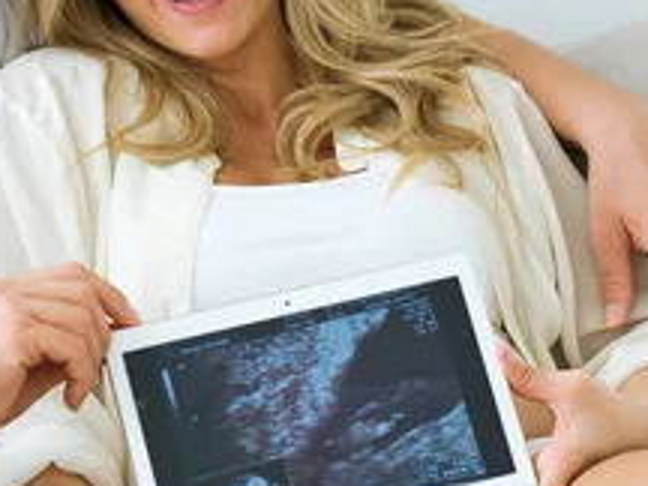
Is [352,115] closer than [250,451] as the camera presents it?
No

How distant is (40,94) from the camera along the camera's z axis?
1735 mm

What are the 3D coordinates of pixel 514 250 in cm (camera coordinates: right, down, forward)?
(16, 1, 175)

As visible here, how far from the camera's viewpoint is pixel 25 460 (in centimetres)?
156

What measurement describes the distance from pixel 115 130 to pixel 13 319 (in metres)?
0.37

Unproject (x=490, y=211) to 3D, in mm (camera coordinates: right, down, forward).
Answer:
(136, -26, 1743)

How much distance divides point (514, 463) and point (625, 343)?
25 cm

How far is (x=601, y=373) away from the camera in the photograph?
5.68 feet

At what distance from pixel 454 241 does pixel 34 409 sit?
365 mm

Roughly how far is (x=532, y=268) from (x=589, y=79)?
0.21 m

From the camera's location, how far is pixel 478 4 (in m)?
2.35

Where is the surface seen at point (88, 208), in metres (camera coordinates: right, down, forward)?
(-0.19, -0.03, 1.71)

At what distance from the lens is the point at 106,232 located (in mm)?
1700

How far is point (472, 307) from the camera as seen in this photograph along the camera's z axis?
153cm

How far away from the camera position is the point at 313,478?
150 centimetres

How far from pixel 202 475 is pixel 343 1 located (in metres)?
0.55

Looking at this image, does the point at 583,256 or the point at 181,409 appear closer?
the point at 181,409

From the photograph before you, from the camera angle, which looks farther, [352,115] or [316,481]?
[352,115]

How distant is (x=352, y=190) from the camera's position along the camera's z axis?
173cm

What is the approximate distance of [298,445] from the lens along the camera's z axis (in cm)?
150

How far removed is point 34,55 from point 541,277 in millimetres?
469
